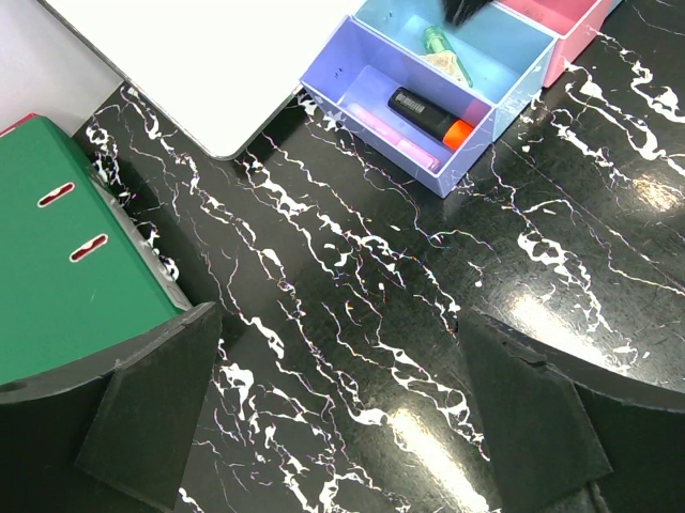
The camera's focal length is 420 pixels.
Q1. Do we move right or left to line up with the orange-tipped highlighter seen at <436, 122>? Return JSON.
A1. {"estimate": "right"}

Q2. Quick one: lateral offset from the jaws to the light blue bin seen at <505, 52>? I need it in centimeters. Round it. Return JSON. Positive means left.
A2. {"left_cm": -15}

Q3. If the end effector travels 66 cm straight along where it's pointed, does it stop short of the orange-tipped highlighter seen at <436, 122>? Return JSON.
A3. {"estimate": false}

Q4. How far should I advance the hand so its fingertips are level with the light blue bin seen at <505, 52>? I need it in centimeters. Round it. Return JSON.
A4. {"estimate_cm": 32}

